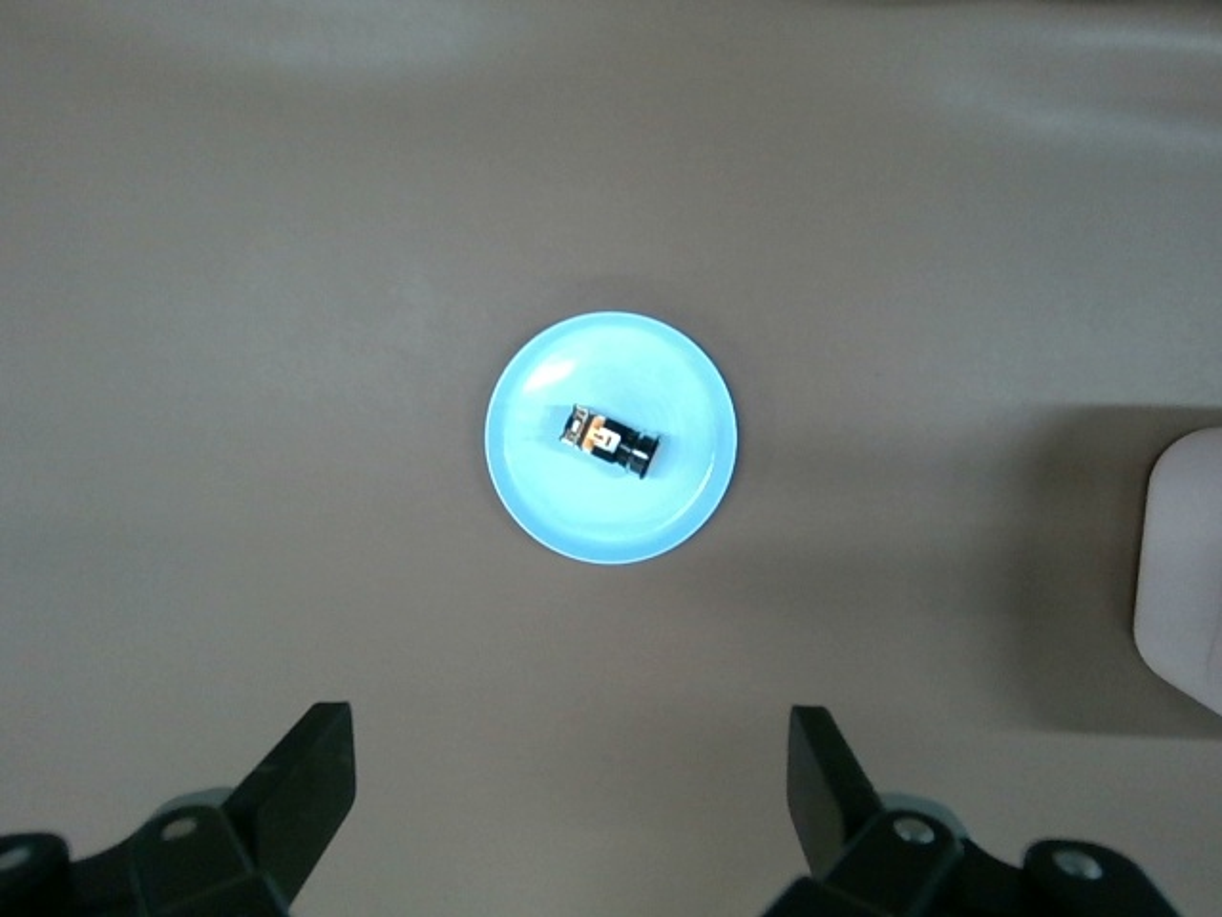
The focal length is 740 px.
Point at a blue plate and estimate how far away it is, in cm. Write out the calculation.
Location: (621, 363)
Edges: (485, 438), (736, 438)
Span in pixels = 736 - 485 = 251 px
Real span ≈ 18.7 cm
Distance = focal length × real span / span in pixels = 740 × 18.7 / 251 = 55.1 cm
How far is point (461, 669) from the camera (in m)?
0.586
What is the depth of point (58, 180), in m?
0.559
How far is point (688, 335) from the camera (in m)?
0.559
